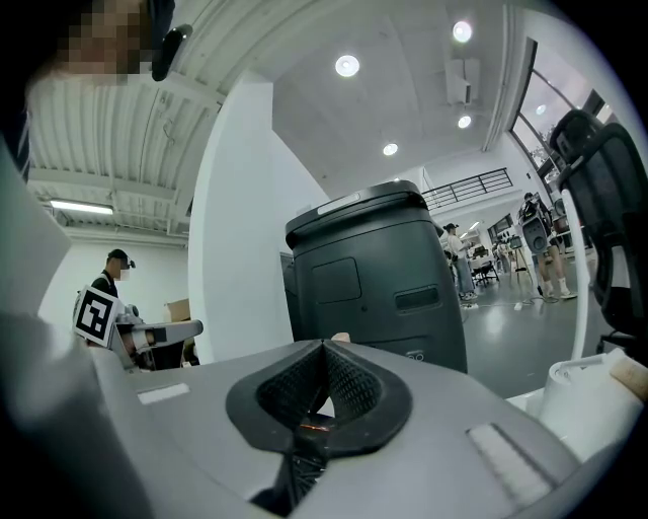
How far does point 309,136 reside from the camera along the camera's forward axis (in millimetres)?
3424

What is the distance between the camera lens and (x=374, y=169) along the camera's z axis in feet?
16.64

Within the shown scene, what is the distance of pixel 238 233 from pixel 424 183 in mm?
7174

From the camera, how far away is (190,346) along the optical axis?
1.03 m

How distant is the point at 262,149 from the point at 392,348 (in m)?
0.87

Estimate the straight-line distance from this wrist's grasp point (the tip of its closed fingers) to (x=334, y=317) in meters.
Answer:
0.37

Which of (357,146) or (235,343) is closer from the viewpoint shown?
(235,343)

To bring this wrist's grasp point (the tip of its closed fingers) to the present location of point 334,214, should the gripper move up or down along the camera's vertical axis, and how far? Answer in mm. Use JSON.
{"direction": "up", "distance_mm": 196}

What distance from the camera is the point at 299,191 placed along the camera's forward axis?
2465mm

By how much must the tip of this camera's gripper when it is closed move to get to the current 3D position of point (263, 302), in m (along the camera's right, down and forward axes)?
(-0.160, 0.059, 0.299)

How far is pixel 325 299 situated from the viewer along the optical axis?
18.74 inches

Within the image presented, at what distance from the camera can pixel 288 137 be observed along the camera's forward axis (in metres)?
3.30

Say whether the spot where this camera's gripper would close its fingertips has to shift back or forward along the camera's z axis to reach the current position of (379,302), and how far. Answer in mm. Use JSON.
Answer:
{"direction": "forward", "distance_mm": 295}

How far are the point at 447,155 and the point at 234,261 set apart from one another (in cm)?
720.4

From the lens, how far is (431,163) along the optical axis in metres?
4.53

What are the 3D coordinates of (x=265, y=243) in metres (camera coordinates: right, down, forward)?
(-0.182, -0.059, 0.465)

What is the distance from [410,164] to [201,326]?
6896mm

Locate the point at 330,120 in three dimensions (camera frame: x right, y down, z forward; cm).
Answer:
(18.1, -359.4, 304.8)

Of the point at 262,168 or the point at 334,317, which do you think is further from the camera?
the point at 262,168

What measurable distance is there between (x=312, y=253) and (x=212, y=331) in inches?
14.53

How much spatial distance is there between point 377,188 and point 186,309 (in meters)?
1.71

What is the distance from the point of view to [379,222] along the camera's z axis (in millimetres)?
432

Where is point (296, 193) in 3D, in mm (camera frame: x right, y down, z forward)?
(-446, -1135, 2365)

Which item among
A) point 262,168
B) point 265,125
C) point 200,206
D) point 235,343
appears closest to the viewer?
point 235,343

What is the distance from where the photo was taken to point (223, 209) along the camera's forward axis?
364mm

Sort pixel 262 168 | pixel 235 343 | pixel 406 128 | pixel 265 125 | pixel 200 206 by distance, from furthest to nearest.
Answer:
pixel 406 128 → pixel 265 125 → pixel 262 168 → pixel 200 206 → pixel 235 343
